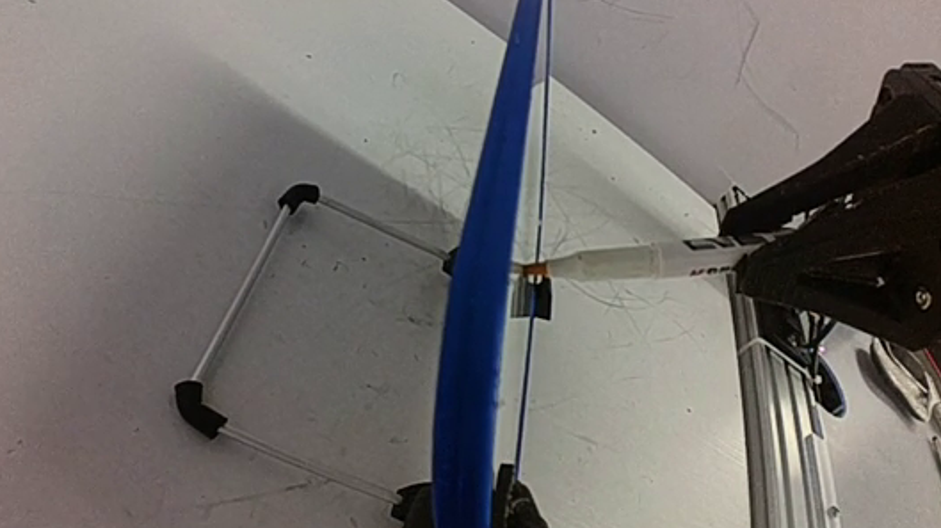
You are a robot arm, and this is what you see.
### Which object is closer to the gripper's fingertips in 3D space, the marker at 646,260 or the whiteboard at 490,246?
whiteboard

### The whiteboard at 490,246 doesn't move. Which direction in the frame, up or down, does the metal rail at 780,475 have to travel to reach it?
up

### To line up with the metal rail at 780,475, does the gripper go right or left?
right

